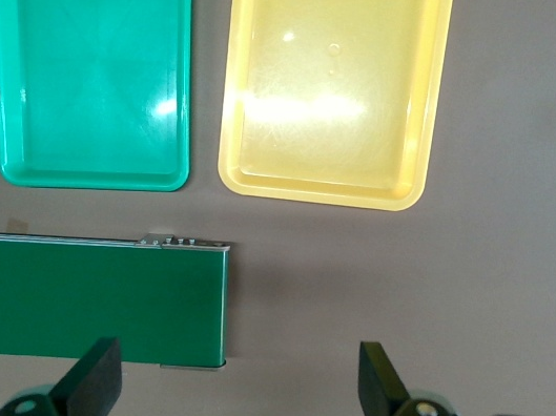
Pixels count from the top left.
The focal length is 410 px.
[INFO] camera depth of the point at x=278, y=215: 55.5cm
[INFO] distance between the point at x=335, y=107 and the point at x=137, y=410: 52.1cm
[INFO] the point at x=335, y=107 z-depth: 53.2cm
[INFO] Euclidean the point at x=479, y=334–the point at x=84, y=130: 61.6cm
